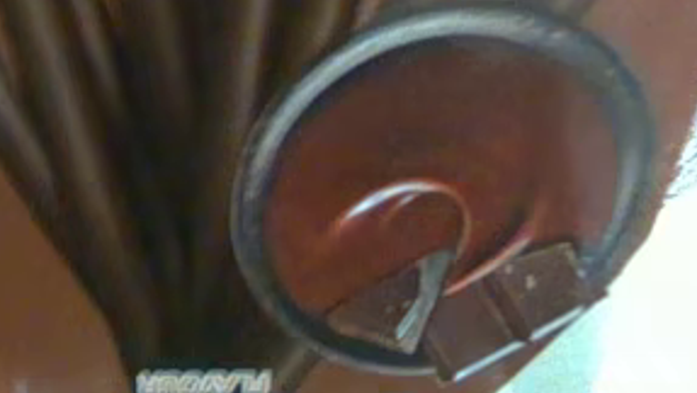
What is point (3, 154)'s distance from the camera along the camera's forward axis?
0.058 meters

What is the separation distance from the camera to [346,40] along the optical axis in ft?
0.193

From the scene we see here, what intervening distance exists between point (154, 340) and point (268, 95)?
0.076 feet

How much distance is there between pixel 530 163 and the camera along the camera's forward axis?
0.066 metres

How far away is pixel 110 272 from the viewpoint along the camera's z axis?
0.063 meters

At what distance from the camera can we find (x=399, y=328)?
0.226 ft

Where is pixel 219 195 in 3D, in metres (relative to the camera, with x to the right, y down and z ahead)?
(-0.010, 0.000, 0.061)

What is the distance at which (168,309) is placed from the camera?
0.065 metres

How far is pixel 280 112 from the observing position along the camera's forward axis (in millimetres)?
60

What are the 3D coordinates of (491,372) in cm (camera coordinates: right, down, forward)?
(1.2, 1.5, 7.3)

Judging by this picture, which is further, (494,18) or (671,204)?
(671,204)

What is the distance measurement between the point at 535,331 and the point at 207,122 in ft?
0.111

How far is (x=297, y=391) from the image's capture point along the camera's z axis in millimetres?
70

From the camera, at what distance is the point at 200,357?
0.067 m

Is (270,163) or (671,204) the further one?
(671,204)

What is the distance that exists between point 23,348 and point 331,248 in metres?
0.028

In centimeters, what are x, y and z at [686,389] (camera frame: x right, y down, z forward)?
(4.2, 2.4, 11.0)

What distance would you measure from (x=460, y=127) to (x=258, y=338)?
24 mm

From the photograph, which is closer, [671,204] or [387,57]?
[387,57]
